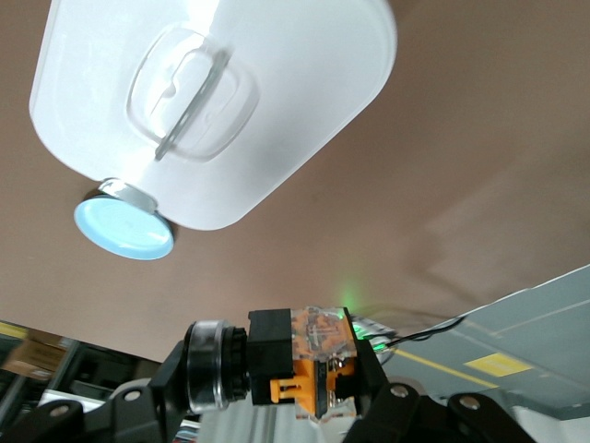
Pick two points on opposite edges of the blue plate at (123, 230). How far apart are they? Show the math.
Real size ≈ 19.2 cm
Edges: (75, 210), (171, 248)
Size in pixels = √((171 - 75)² + (248 - 210)²) = 103 px
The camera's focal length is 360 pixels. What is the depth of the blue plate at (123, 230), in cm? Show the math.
Distance = focal length · real size / size in pixels = 360 · 19.2 / 103 = 67.1 cm
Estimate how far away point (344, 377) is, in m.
0.13
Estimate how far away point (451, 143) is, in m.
0.51
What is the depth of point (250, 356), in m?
0.13
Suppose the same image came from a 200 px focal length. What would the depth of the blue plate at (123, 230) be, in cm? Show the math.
Distance = focal length · real size / size in pixels = 200 · 19.2 / 103 = 37.3 cm
